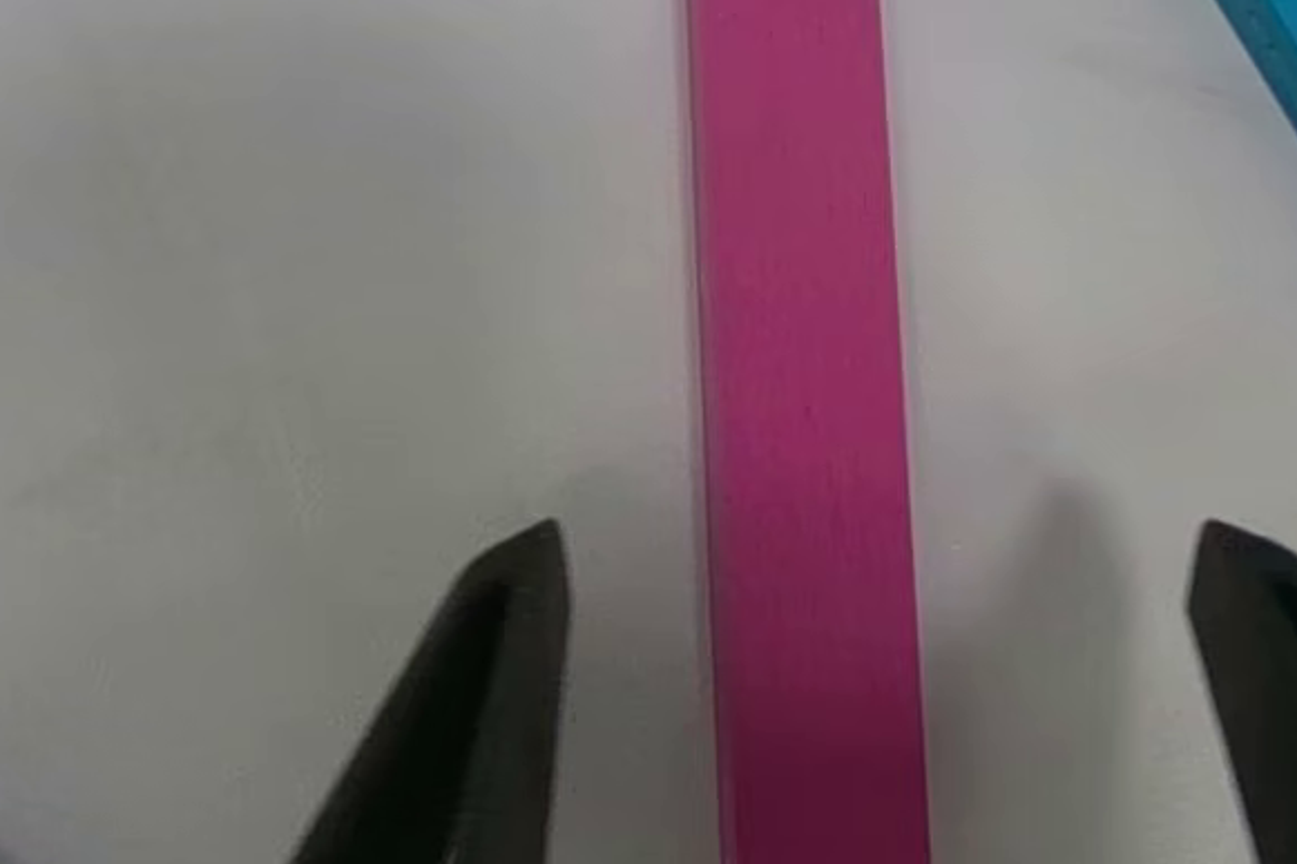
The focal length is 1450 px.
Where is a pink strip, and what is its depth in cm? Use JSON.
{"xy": [804, 418], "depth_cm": 13.5}
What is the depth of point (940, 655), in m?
0.14
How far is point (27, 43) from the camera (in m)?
0.13
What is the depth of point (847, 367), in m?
0.14
